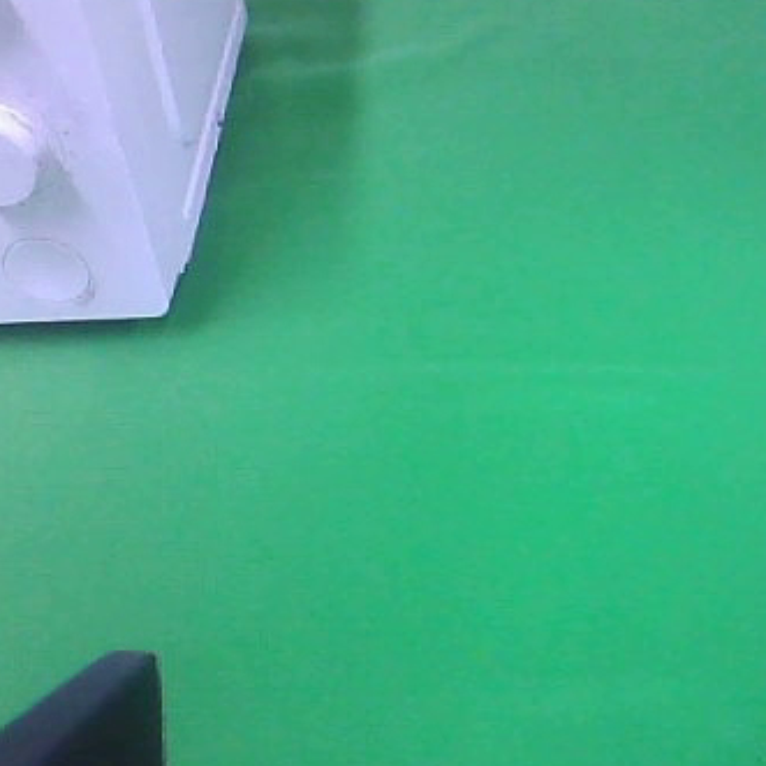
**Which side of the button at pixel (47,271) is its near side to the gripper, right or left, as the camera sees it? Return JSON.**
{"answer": "right"}

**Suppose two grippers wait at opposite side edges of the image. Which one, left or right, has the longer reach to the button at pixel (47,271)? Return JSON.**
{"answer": "right"}

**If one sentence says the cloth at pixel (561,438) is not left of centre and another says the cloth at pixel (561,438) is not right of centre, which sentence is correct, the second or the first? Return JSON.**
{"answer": "the first"}

